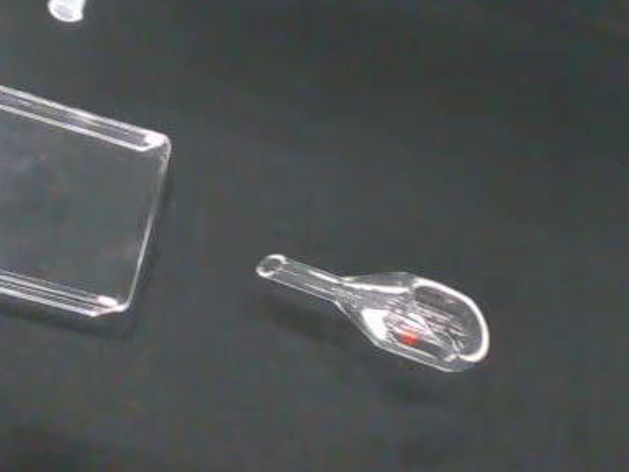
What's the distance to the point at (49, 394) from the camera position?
15.0in.
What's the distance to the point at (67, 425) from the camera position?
14.9in.
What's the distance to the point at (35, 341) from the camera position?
15.4in.
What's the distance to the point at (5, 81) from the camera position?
17.9in.
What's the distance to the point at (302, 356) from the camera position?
16.9in.
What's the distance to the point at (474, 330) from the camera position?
17.7in.
